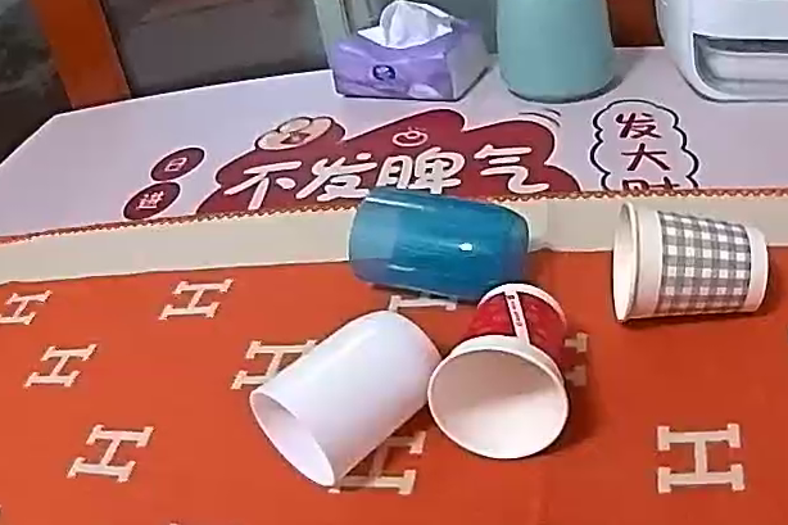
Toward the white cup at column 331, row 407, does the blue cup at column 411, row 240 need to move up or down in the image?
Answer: down
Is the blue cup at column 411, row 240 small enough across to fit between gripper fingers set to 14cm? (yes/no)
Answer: Yes
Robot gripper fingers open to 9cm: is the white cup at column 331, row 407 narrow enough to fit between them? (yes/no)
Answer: Yes
